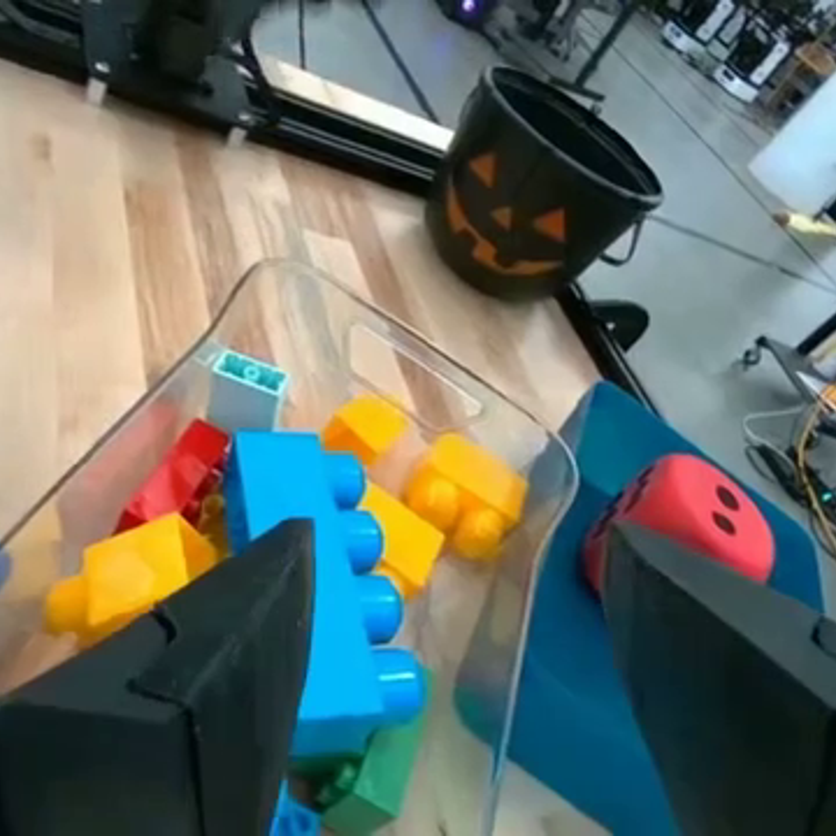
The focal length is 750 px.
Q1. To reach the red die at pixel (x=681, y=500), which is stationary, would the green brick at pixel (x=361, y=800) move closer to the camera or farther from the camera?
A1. farther

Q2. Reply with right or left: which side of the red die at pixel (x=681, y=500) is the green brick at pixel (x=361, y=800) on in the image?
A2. left

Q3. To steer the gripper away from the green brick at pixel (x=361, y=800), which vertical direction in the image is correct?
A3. up

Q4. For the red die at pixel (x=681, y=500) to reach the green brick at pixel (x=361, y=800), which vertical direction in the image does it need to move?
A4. down

